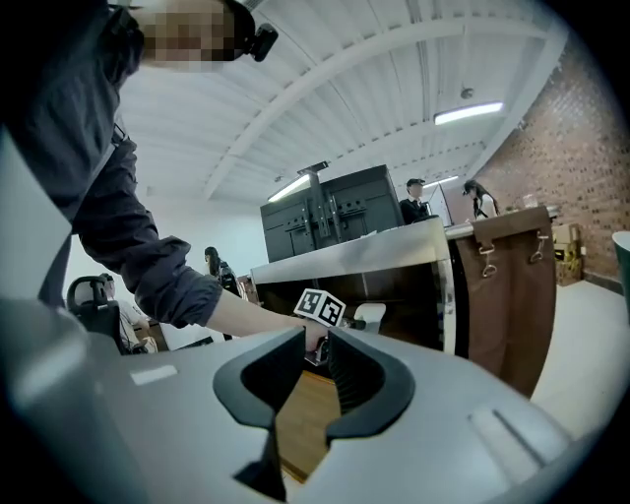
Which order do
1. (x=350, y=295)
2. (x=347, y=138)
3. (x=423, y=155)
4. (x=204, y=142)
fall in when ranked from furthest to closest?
(x=423, y=155)
(x=347, y=138)
(x=204, y=142)
(x=350, y=295)

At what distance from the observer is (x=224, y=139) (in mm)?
1604

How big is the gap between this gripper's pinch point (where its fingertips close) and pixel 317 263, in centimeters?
31.5

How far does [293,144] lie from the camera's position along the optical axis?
2.11m

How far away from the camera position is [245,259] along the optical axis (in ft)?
10.39

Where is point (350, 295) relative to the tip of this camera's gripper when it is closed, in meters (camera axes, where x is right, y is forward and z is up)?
(0.212, 0.745, -0.209)

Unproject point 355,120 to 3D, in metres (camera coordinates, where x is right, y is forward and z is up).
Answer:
(0.608, 1.817, 2.017)

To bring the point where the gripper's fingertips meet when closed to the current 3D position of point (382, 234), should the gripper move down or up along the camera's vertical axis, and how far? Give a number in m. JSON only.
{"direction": "up", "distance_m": 0.089}

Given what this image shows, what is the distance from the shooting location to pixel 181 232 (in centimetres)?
223.3

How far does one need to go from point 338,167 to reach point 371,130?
1.15 meters

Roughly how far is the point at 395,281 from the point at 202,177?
327.1cm

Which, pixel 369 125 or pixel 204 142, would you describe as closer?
pixel 204 142

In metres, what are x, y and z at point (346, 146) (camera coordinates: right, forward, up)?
(0.554, 2.415, 1.967)

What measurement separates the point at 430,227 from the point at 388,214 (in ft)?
2.91

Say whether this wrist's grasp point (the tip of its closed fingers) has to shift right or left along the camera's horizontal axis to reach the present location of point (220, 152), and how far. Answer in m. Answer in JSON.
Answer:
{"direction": "left", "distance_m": 1.400}

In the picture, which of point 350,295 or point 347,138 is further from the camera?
point 347,138

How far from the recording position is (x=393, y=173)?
148.40 inches

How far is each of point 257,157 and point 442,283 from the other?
112.61 inches

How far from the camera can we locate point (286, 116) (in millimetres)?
1553

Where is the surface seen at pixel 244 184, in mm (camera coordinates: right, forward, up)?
(-1524, 2843, 1429)

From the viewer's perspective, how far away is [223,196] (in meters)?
2.99

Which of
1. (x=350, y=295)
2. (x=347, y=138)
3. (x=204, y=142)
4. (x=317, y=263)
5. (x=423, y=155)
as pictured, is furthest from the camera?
(x=423, y=155)

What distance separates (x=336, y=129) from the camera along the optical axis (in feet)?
6.44

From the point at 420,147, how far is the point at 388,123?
4.511 ft

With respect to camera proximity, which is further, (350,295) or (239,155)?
(239,155)

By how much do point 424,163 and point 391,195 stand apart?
393.6 centimetres

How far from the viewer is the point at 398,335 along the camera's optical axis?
1.314ft
